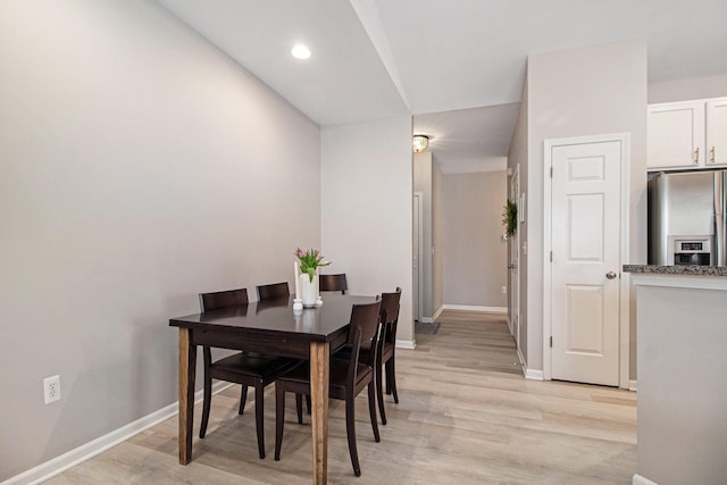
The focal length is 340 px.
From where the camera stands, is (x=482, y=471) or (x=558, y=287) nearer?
(x=482, y=471)

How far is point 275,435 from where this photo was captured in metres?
1.99

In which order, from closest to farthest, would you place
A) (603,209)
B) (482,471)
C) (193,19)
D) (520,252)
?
1. (482,471)
2. (193,19)
3. (603,209)
4. (520,252)

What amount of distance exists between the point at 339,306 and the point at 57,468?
5.43ft

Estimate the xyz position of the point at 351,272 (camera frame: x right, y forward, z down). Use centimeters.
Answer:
(-15, 429, 37)

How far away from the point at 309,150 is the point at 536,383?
339 cm

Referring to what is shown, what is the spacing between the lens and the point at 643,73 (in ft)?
9.29

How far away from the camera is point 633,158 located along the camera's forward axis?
9.28ft

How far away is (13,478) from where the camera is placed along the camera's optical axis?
1567 mm

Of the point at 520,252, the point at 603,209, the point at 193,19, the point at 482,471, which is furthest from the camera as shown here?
the point at 520,252

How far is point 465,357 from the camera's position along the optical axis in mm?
3705

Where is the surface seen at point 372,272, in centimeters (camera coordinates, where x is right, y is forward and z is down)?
(10, 421, 36)

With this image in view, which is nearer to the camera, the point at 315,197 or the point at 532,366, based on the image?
the point at 532,366

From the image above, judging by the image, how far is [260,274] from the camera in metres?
3.29

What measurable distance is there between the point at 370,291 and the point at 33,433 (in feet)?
10.2

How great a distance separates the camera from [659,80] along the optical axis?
3.37 m

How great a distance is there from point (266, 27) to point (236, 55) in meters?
0.50

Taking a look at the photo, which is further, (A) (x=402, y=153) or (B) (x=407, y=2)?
(A) (x=402, y=153)

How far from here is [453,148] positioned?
211 inches

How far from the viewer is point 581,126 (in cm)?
294

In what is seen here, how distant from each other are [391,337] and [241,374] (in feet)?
3.44

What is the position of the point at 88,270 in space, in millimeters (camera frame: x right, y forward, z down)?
(-1499, 1875, 155)

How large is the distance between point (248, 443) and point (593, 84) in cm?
374
